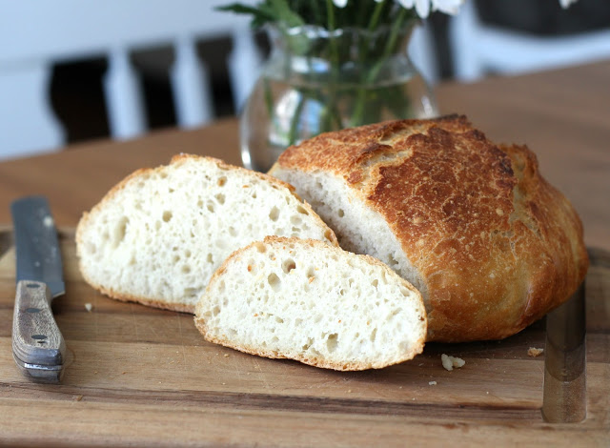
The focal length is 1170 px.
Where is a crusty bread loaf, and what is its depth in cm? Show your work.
Pixel: (447, 218)
Edge pixels: (301, 144), (576, 287)
Apparent size = √((576 - 301)² + (287 - 144)²) = 310 px
True size ≈ 20.5 cm
Distance = focal length · true size / apparent size = 1170 · 20.5 / 310 = 77.4 cm
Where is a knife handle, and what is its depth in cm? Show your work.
Pixel: (36, 334)
Edge pixels: (27, 280), (45, 381)
Apparent size = √((45 - 27)² + (381 - 280)²) = 103 px
True size ≈ 6.5 cm
Distance = focal length · true size / apparent size = 1170 · 6.5 / 103 = 73.8 cm
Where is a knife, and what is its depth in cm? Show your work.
Pixel: (37, 292)
Edge pixels: (33, 196), (41, 381)
Apparent size = √((41 - 33)² + (381 - 196)²) = 185 px
True size ≈ 12.9 cm
Distance = focal length · true size / apparent size = 1170 · 12.9 / 185 = 81.6 cm
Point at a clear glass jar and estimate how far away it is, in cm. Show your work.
Pixel: (330, 88)
Edge pixels: (240, 118), (410, 61)
Apparent size = √((410 - 240)² + (118 - 61)²) = 179 px
True size ≈ 14.0 cm
Distance = focal length · true size / apparent size = 1170 · 14.0 / 179 = 91.5 cm
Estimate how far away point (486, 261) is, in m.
0.75
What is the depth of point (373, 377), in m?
0.74
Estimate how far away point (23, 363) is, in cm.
73.6
